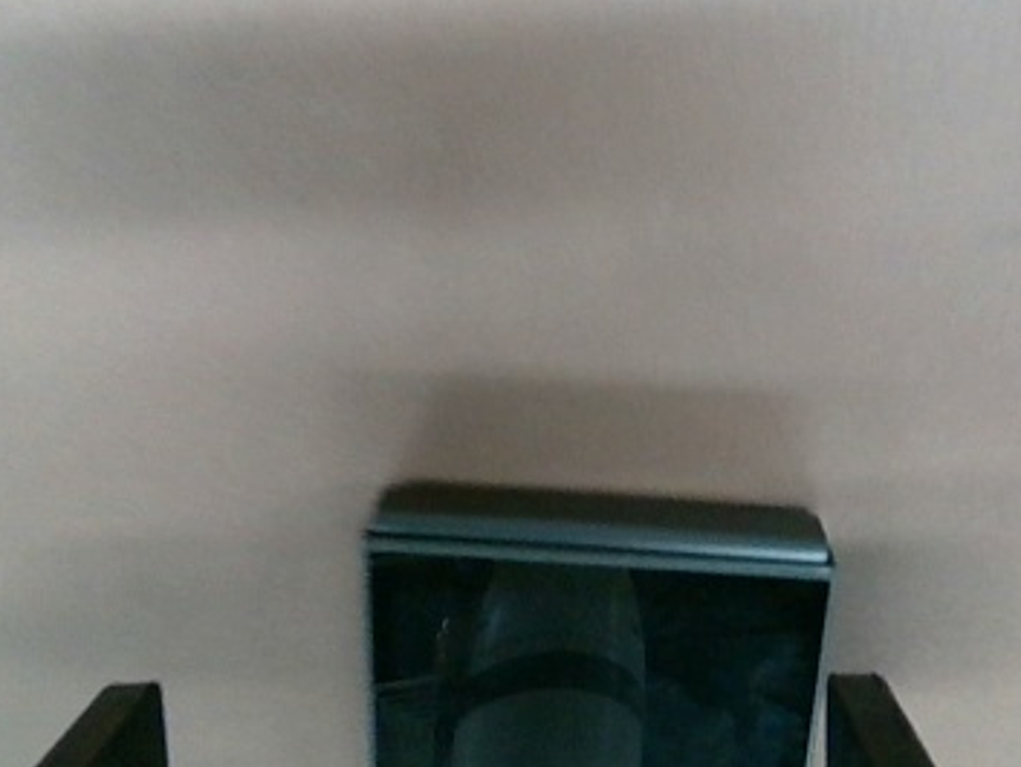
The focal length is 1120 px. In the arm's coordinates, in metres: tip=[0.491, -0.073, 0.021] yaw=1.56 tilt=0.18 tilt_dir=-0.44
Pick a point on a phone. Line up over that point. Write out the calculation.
Phone: at (594, 753)
Where the gripper would land: (507, 649)
Error right in the picture: about 0.014 m
Error up in the picture: about -0.018 m
Picture right, in the arm's axes = (cos(yaw), sin(yaw)) = (cos(1.56), sin(1.56)) = (0.011, 1.000)
Picture up, in the arm's axes = (-sin(yaw), cos(yaw)) = (-1.000, 0.011)
Move = error right * picture right + error up * picture up = 0.014 * (0.011, 1.000) + (-0.018) * (-1.000, 0.011) = (0.018, 0.014) m
Target = tip + move = (0.491, -0.073) + (0.018, 0.014) = (0.509, -0.059) m
Length of the move = sqrt(0.018^2 + 0.014^2) = 0.023 m
Lined up already (within 0.02 m)? 0.023 >= 0.02, so no
